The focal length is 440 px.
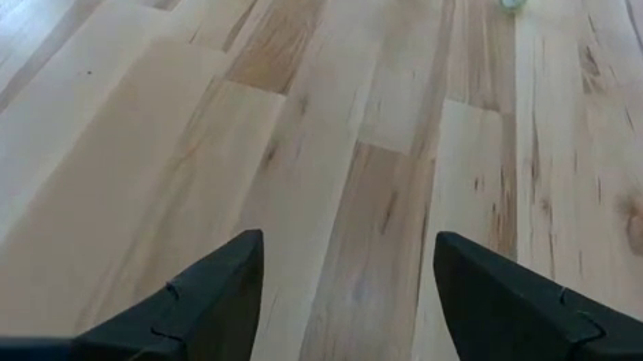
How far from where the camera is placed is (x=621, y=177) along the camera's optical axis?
24.3 centimetres

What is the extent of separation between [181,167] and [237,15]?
0.394 ft

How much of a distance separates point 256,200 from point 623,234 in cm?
18.4

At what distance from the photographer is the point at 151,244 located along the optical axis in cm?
19.4

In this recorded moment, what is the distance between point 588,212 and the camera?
22.8cm

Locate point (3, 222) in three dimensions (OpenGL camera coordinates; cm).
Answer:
(-14.0, -1.8, -19.2)

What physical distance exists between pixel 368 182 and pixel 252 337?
14.1cm

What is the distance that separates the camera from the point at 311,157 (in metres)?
0.23

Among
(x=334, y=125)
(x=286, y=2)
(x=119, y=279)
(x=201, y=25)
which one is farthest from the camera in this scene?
(x=286, y=2)

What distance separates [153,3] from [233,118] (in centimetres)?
10.9

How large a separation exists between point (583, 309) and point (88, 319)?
6.85 inches

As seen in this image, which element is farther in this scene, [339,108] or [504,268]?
[339,108]

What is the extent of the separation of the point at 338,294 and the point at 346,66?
14.1 centimetres

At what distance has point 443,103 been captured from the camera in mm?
260

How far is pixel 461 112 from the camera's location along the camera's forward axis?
257mm

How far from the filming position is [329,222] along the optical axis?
209 mm

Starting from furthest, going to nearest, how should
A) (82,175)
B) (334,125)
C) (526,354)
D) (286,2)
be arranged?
(286,2) → (334,125) → (82,175) → (526,354)

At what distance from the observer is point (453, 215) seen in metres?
0.22

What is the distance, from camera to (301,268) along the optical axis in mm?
195

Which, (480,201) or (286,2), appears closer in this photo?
(480,201)

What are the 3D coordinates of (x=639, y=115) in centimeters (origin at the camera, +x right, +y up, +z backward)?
(19.6, 4.0, -27.2)

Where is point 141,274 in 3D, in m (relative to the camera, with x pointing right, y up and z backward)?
(-0.076, -0.040, -0.187)

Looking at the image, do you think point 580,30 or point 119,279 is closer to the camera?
point 119,279
